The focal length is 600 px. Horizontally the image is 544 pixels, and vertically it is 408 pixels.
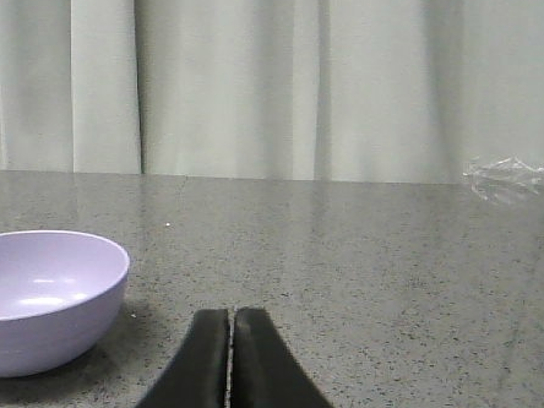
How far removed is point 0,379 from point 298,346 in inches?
7.27

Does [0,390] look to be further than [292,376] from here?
Yes

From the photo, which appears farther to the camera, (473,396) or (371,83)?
(371,83)

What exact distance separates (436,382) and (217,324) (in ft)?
0.981

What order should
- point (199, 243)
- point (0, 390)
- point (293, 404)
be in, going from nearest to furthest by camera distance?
point (293, 404) < point (0, 390) < point (199, 243)

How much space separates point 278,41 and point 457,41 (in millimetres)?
232

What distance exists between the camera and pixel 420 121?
0.812 m

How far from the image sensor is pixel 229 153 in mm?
828

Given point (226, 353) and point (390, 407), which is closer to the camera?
point (226, 353)

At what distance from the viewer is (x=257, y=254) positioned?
1.840 feet

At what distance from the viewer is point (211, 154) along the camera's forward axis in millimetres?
831

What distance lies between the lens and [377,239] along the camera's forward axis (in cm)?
61.5

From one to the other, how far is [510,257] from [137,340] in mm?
357

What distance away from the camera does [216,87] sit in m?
0.808

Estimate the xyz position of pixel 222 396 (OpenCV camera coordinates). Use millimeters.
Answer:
(-7, 28, 87)

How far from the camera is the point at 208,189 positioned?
769 mm

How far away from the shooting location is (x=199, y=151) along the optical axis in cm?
83.0

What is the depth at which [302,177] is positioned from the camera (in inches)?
32.84

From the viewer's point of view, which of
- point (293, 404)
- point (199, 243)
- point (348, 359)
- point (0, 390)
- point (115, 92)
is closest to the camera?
point (293, 404)

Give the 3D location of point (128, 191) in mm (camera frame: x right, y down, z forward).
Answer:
(-177, -15, 741)

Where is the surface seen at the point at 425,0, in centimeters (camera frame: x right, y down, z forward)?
(18.8, -25.0, 76.8)

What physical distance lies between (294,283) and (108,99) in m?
0.422

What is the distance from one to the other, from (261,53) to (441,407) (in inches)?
21.56
